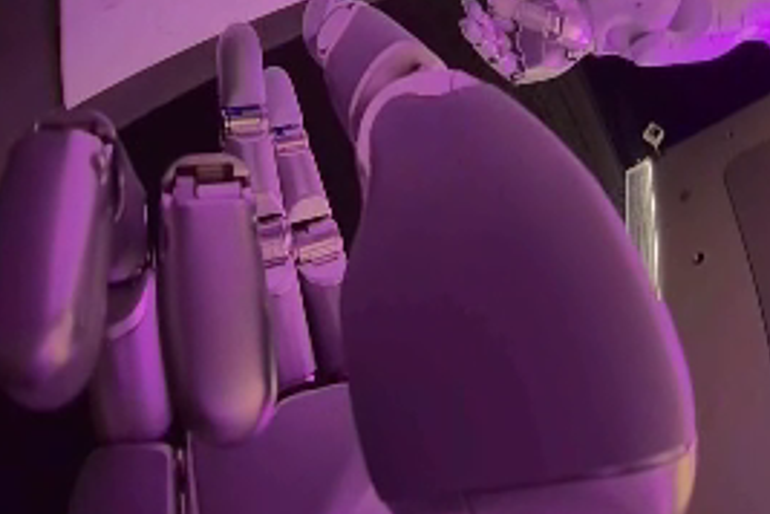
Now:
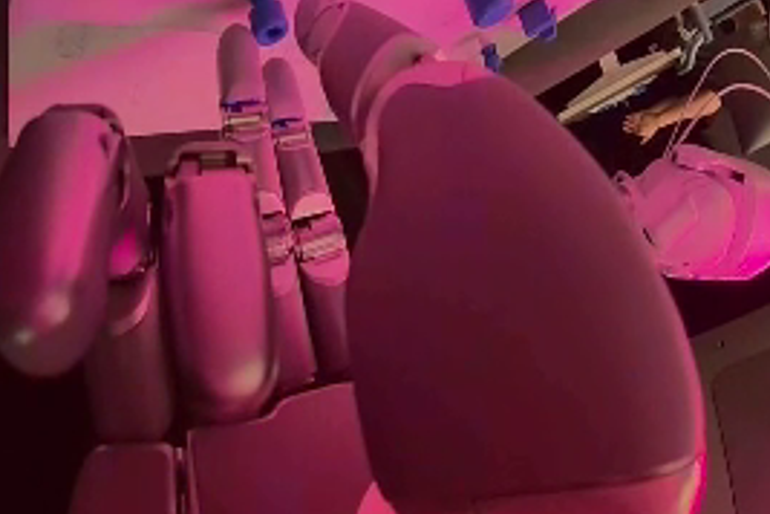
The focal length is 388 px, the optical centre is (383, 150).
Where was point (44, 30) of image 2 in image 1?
out of view
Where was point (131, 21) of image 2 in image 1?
out of view
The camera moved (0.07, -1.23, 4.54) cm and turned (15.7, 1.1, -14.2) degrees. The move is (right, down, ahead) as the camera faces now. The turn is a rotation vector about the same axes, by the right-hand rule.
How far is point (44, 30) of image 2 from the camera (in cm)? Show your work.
Same point in image 1: out of view, so can't triangulate
Depth ~ 9.7 cm
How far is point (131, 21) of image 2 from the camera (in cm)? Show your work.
Same point in image 1: out of view, so can't triangulate
Depth ~ 11.8 cm
